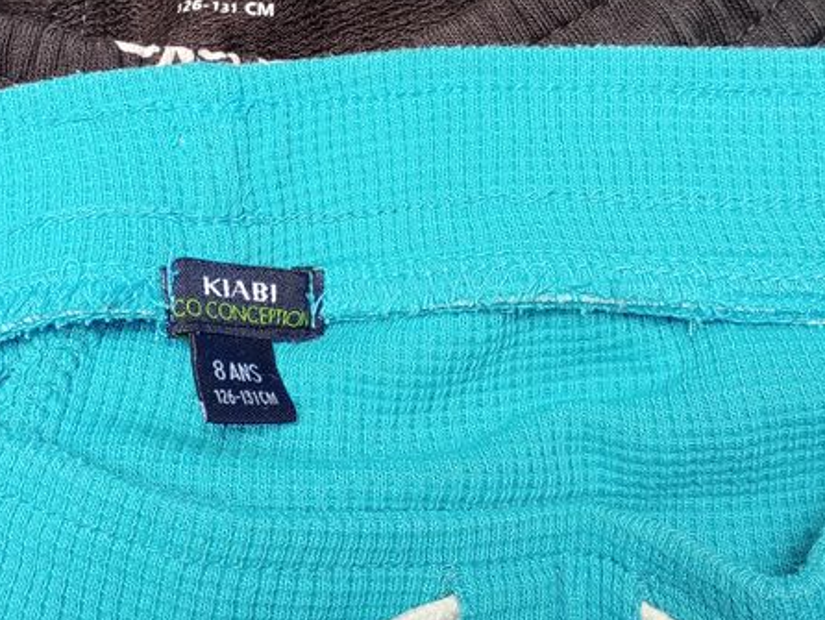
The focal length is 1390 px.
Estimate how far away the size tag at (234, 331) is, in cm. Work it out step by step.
Edge pixels: (241, 263), (241, 426)
Actual size ≈ 3.2 cm
Size in the image = 426 − 263 = 163 px
Distance = focal length × actual size ÷ size in the image = 1390 × 3.2 ÷ 163 = 27.3 cm
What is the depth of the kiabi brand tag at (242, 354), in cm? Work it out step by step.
Edge pixels: (243, 264), (243, 426)
Actual size ≈ 3.2 cm
Size in the image = 426 − 264 = 162 px
Distance = focal length × actual size ÷ size in the image = 1390 × 3.2 ÷ 162 = 27.5 cm
